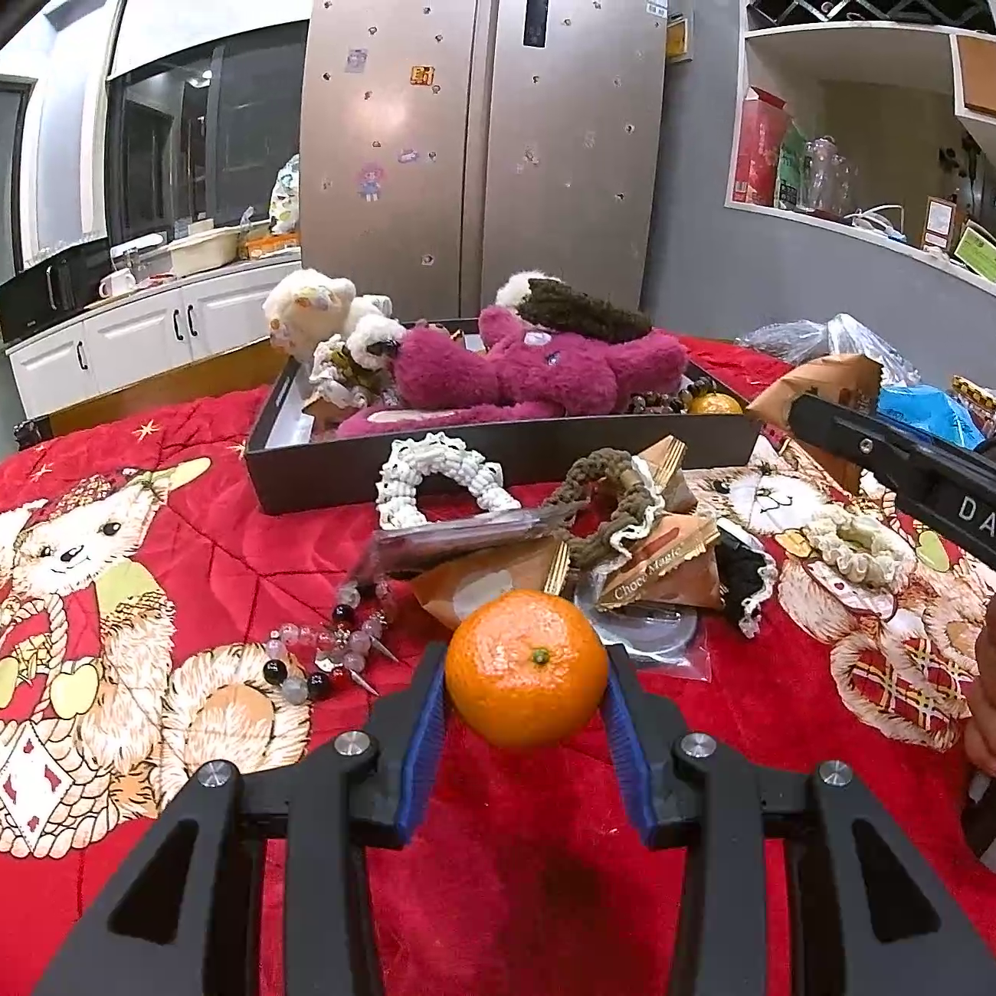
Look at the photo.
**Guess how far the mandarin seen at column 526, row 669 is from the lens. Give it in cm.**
Depth: 9 centimetres.

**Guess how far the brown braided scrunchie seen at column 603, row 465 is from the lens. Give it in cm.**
Depth: 22 centimetres.

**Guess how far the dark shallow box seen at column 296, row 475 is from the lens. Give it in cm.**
Depth: 22 centimetres.

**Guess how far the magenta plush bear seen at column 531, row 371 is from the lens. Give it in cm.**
Depth: 26 centimetres.

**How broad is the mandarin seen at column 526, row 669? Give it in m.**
Somewhere near 0.04 metres.

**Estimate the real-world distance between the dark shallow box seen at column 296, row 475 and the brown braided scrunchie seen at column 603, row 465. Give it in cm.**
15 centimetres

